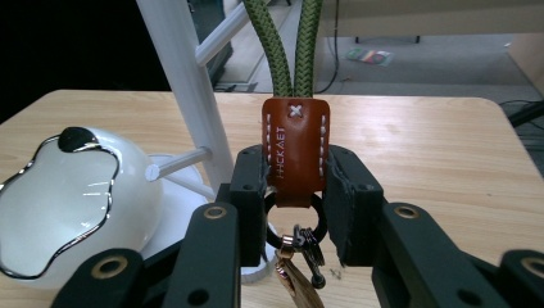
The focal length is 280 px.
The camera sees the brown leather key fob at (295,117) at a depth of 91 millimeters.
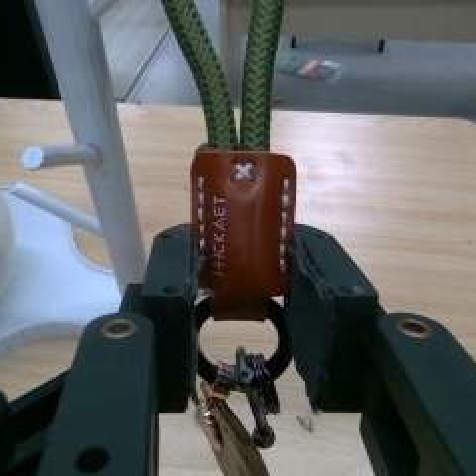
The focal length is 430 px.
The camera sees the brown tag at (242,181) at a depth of 91 millimeters.
